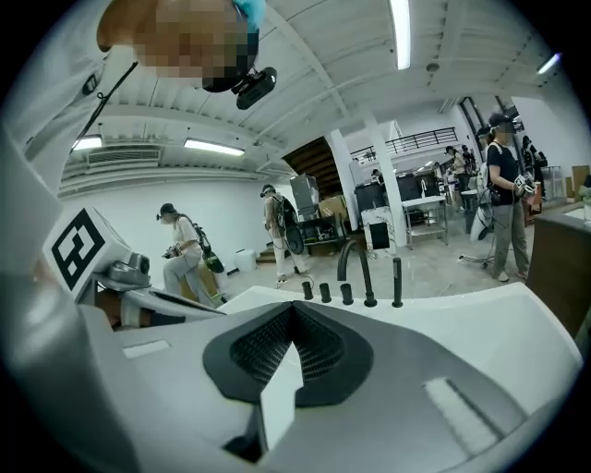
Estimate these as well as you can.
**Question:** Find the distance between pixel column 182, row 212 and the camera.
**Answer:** Around 2.55 meters

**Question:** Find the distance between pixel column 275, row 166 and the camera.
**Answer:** Around 3.92 meters

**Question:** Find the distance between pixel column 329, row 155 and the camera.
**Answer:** Around 3.29 meters

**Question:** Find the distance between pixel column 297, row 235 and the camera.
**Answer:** Around 2.14 meters

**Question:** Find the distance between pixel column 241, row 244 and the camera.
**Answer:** Around 3.62 meters

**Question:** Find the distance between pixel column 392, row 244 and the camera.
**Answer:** Around 1.92 meters

